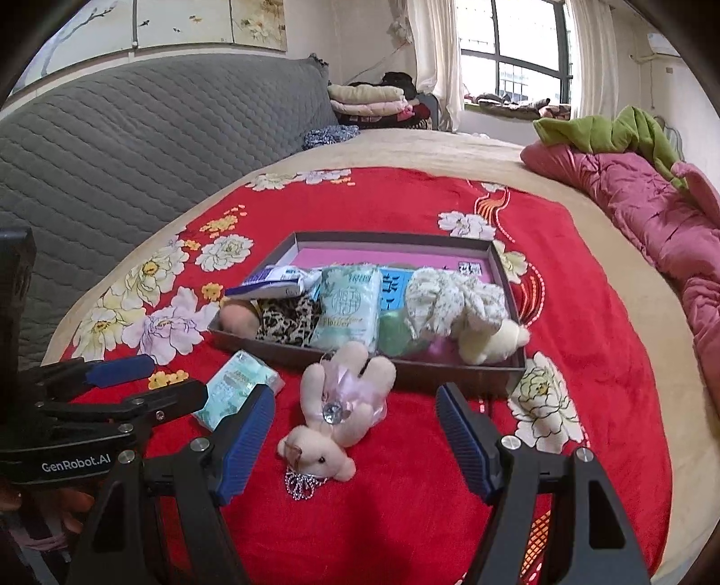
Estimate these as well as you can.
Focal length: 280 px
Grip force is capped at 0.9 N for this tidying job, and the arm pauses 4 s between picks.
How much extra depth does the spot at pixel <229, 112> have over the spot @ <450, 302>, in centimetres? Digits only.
52.9
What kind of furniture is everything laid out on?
A bed
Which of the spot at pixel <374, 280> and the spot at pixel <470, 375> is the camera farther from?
spot at pixel <374, 280>
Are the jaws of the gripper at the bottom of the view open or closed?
They are open
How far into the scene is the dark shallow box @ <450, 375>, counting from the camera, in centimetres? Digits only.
20.4
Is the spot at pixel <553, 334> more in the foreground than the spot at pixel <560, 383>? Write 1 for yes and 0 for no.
0
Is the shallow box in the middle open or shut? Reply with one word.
Open
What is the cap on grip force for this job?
0.9 N
